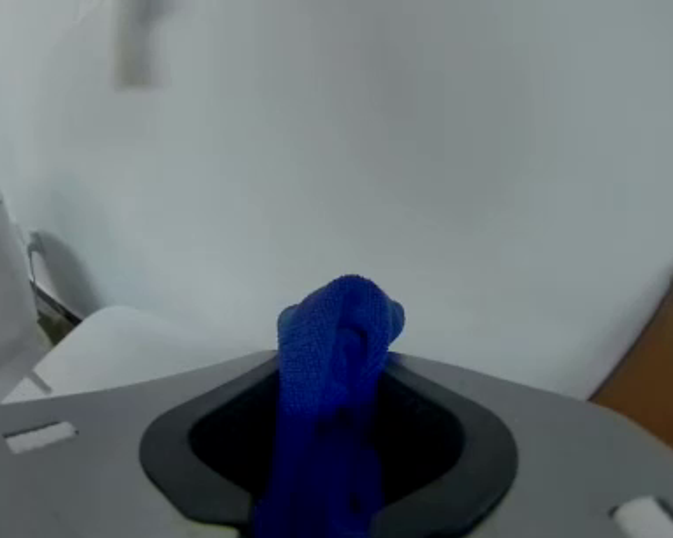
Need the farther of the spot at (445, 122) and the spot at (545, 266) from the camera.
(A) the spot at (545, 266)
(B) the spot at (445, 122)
(A) the spot at (545, 266)
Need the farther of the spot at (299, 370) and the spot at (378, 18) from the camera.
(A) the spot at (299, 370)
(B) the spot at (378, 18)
(B) the spot at (378, 18)
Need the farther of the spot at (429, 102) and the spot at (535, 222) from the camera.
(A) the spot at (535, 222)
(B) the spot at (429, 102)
(A) the spot at (535, 222)
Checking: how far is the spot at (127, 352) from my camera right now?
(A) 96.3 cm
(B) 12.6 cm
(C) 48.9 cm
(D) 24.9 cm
(D) 24.9 cm
